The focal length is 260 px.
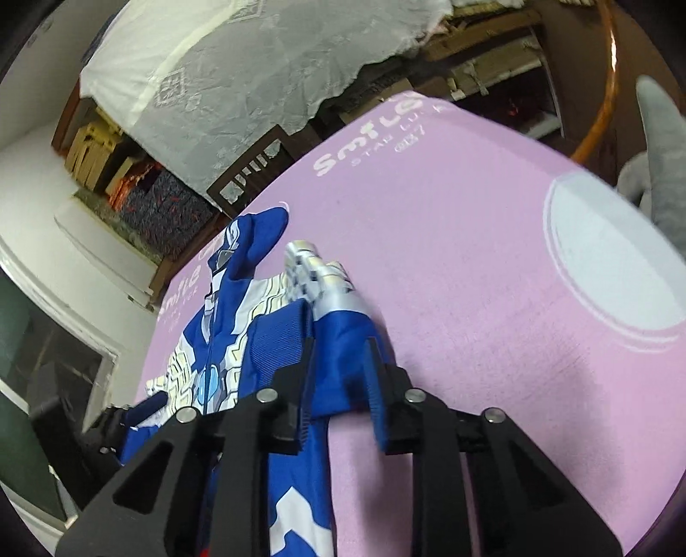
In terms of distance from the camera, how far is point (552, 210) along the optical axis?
14.9 centimetres

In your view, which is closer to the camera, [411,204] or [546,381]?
[546,381]

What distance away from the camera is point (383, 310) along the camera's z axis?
0.667 ft

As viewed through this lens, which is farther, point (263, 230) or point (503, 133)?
point (263, 230)

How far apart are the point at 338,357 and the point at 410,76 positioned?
1169 millimetres

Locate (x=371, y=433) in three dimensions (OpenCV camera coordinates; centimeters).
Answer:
(2.0, 9.9, 15.1)

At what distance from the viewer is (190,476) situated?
0.04 meters

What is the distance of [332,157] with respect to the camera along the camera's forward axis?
455 mm

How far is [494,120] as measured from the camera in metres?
0.95

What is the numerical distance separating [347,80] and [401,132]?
0.70m

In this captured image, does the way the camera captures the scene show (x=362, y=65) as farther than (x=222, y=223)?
No

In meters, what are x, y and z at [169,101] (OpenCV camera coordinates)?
(-0.683, -0.724, 0.708)

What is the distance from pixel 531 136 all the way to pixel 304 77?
3.861 ft

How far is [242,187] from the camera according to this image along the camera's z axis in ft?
2.97

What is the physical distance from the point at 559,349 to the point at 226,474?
16.1cm

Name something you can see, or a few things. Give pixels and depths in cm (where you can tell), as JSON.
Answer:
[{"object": "folded sleeve", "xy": [338, 342], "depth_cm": 16.2}, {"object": "orange hoop", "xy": [606, 111]}]

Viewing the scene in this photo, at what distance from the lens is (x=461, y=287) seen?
17.2 cm

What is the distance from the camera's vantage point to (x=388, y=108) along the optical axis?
0.44 meters
